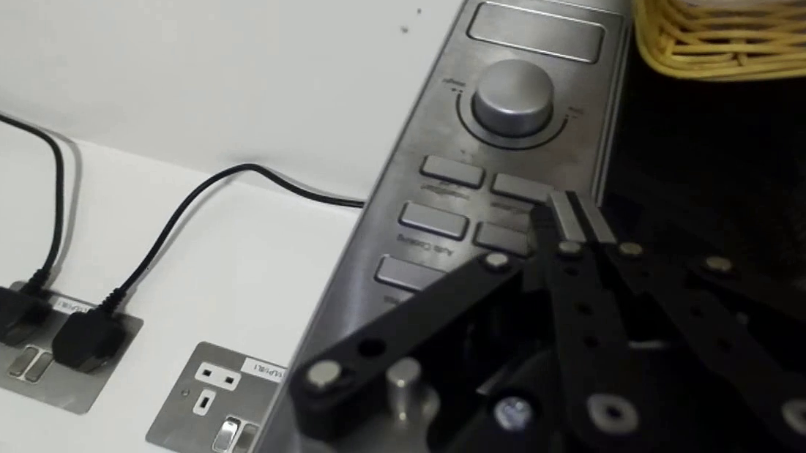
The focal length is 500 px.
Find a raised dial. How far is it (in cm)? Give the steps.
Pixel: (513, 93)
Edge pixels: (473, 96), (553, 100)
Span in the image = √((553 − 473)² + (100 − 96)²) = 80 px
Physical span ≈ 3.1 cm
Depth = focal length × physical span ÷ span in the image = 500 × 3.1 ÷ 80 = 19.4 cm
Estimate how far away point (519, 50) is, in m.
0.223
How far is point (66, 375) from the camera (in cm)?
44.9
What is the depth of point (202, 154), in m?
0.521
